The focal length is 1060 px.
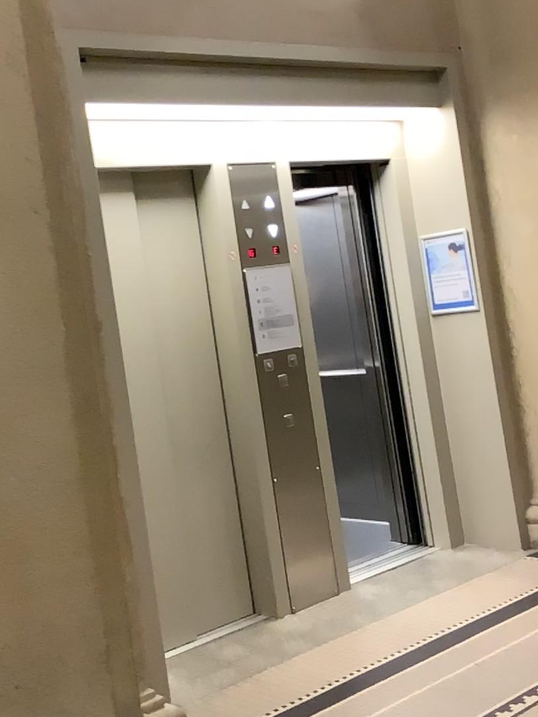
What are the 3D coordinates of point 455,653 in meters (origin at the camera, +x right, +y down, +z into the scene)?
(0.74, 1.16, 4.33)

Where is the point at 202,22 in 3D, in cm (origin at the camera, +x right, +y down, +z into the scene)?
(-29, -149, 458)

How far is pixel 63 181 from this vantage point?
3225mm

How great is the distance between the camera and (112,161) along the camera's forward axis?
4493 millimetres

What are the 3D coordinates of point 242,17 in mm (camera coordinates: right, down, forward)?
(-122, -1562, 4731)

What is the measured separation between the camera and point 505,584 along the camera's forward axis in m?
5.15

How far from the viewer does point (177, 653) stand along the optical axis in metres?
4.68

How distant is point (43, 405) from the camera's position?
3.01 m

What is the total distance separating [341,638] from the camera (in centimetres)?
469

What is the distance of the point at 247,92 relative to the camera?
4814mm

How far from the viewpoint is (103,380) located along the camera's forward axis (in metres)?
3.43

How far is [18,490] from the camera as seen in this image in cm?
293
